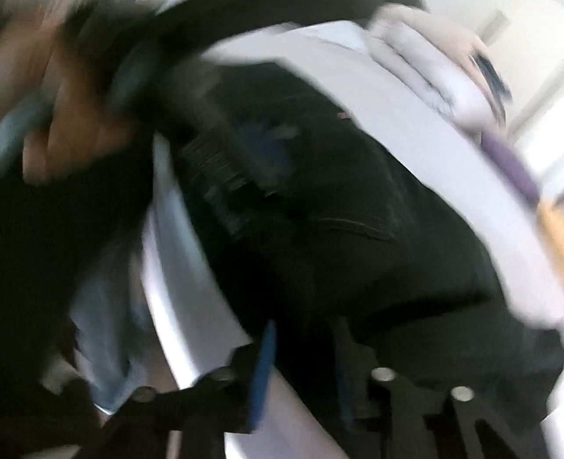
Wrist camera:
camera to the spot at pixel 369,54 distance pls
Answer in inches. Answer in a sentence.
That's 46.4 inches.

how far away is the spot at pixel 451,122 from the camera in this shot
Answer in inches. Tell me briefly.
Depth: 37.2 inches.

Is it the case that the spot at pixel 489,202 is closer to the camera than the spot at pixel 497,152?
Yep

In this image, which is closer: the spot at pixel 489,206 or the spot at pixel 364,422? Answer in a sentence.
The spot at pixel 364,422 is closer to the camera.

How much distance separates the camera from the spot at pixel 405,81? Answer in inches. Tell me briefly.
Roughly 41.6 inches from the viewpoint.

